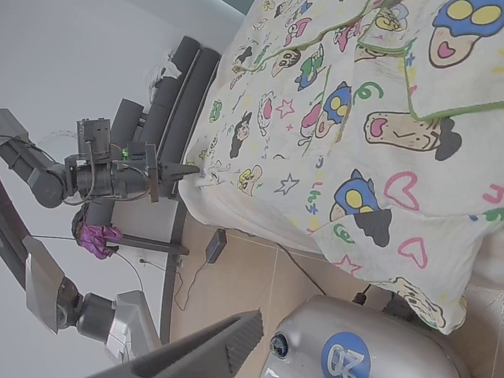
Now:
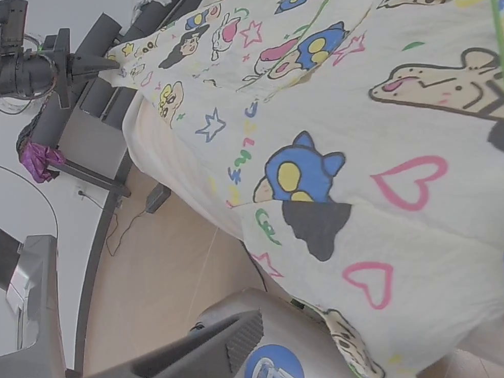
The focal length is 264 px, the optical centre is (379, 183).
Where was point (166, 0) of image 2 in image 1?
[176, 73]
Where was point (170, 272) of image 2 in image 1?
[240, 310]
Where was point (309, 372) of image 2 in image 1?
[372, 348]
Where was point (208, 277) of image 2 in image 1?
[276, 305]
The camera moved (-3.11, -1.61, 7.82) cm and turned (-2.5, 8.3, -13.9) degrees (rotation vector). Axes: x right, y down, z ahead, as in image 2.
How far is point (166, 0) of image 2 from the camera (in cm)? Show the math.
Same point in image 1: (176, 73)
Lens distortion: too large to triangulate
Depth by eye ≈ 121.8 cm
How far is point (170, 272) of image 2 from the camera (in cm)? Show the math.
Same point in image 1: (240, 310)
Lens distortion: too large to triangulate
Depth by eye ≈ 84.5 cm
